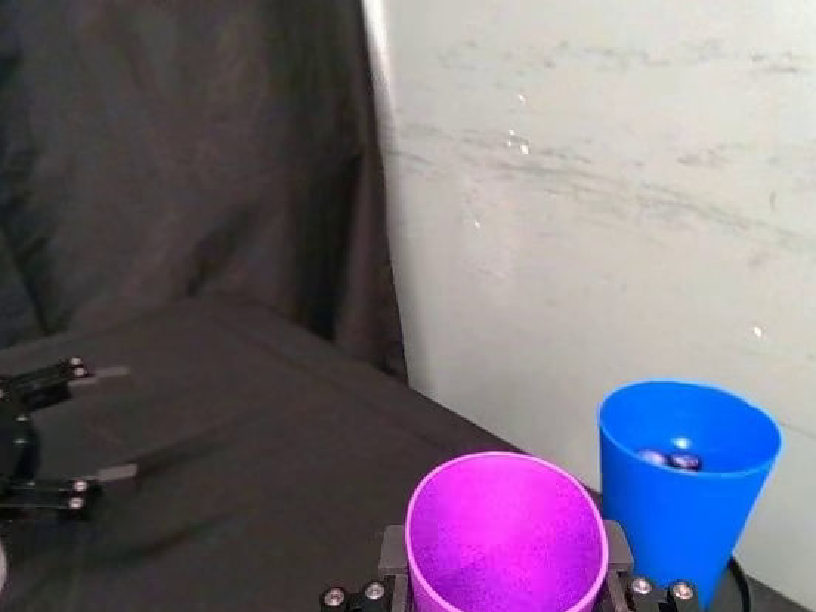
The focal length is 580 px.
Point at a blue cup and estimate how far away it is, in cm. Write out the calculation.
Location: (683, 518)
Endpoints: (601, 447), (749, 514)
Span in pixels = √((749 - 601)² + (514 - 447)²) = 162 px
Physical span ≈ 5.3 cm
Depth = focal length · physical span / span in pixels = 580 · 5.3 / 162 = 19.0 cm
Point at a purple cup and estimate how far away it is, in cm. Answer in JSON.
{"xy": [506, 532], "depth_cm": 17.4}
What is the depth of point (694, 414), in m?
0.24
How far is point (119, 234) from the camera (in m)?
0.72
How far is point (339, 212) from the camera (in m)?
0.86
